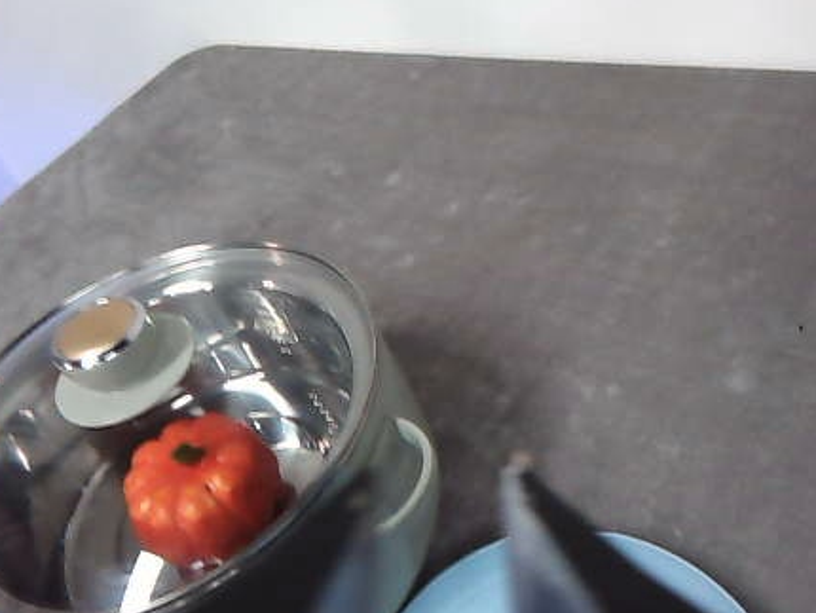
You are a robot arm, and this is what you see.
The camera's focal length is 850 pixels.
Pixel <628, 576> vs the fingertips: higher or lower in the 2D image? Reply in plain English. In the 2D image, pixel <628, 576> appears lower than the fingertips.
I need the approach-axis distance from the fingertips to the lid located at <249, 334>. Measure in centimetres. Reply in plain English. The along-axis distance from the fingertips to the lid located at <249, 334> works out to 36.2 cm.
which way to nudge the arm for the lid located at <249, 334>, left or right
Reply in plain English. To line up with the lid located at <249, 334>, the gripper must shift left.
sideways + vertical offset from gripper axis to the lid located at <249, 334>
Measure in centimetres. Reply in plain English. To center the lid located at <249, 334> on the tool axis, the gripper moves 11.6 cm to the left and 12.0 cm down.
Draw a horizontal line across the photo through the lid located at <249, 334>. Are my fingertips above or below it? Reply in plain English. The fingertips appear below the lid located at <249, 334> in the photo.
